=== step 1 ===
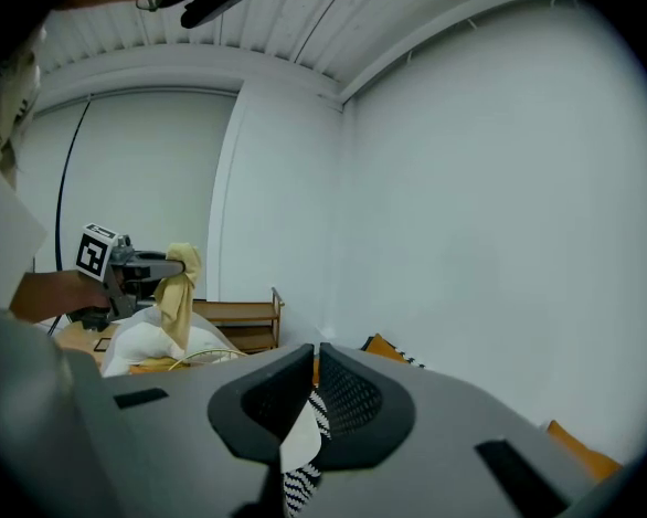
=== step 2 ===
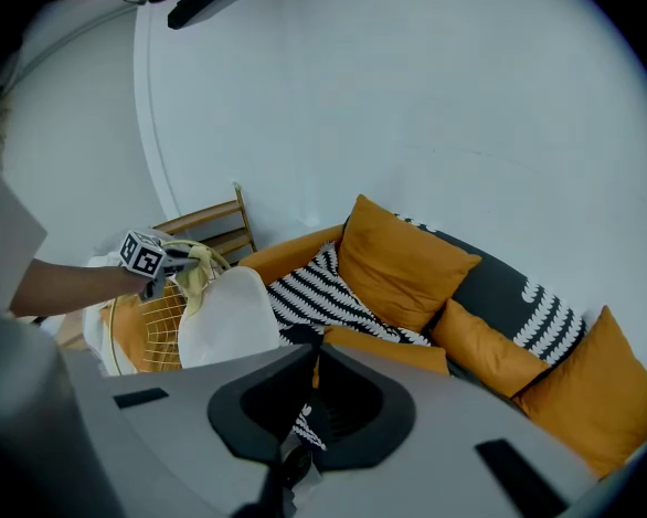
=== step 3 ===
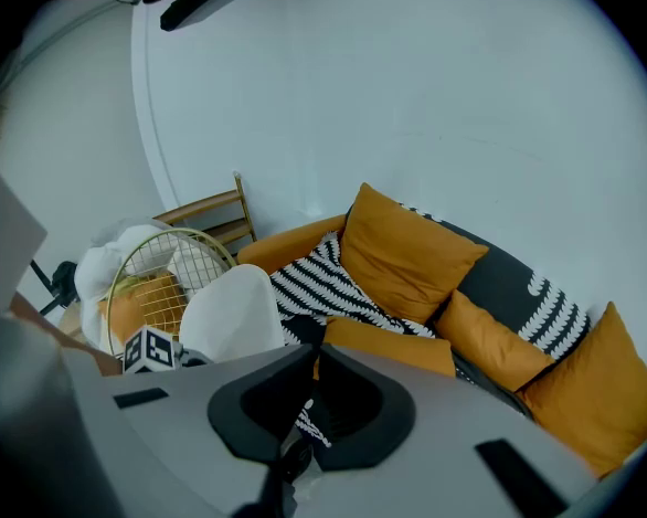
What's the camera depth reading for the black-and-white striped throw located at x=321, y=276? 72.2 cm.
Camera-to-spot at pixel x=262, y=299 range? 33.2 cm.
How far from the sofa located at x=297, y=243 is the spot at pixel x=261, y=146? 85.9 cm.
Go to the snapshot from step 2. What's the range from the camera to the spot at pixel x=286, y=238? 154.3 cm.
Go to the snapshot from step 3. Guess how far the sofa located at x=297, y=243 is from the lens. 75.3 cm.
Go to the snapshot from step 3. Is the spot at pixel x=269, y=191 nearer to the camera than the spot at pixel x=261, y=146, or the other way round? The spot at pixel x=261, y=146.
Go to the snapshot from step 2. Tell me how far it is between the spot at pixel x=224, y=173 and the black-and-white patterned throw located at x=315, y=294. 106.3 cm.
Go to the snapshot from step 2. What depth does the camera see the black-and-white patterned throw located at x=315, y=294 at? 70.4 cm.
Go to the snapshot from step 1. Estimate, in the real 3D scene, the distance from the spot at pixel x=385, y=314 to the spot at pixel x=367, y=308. 16.7 cm.
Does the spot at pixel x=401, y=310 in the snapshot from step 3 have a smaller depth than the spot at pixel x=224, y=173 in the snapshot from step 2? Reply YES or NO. YES.
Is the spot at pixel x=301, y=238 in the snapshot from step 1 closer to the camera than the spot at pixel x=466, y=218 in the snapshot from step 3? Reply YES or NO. NO.
